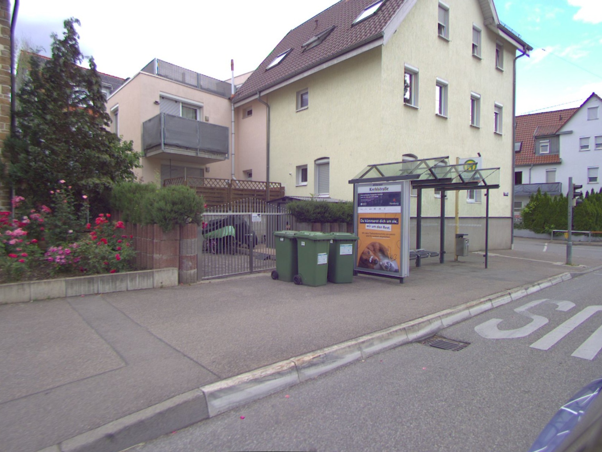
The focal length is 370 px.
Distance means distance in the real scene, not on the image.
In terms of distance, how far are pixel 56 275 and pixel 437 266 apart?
9.54 metres

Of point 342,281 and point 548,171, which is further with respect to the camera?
point 548,171

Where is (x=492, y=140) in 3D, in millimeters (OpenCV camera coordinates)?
(8759, -3771, 17838)

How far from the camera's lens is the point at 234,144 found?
19086 mm

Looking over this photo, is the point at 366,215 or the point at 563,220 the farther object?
the point at 563,220

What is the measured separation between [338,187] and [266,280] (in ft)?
22.9

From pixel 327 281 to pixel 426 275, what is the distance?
107 inches

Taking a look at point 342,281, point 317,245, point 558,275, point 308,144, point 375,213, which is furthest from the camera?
point 308,144

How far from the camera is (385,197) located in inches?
336

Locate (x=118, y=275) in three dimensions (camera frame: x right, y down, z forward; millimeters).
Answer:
(-3253, 860, 6452)

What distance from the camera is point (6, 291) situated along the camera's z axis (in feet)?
17.5

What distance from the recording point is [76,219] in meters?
7.85

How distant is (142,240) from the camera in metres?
7.87

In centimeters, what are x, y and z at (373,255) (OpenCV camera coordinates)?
(165, 64, 878)

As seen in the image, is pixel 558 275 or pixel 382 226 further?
pixel 558 275

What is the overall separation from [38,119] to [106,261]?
187 inches

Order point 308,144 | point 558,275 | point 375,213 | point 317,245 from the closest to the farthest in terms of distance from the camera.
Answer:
point 317,245, point 375,213, point 558,275, point 308,144

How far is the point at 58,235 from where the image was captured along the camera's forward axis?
764 centimetres

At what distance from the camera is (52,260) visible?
6.22 m

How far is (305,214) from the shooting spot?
395 inches

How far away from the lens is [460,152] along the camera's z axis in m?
15.9

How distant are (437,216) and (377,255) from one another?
278 inches

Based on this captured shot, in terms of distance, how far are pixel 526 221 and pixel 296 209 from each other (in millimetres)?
27231
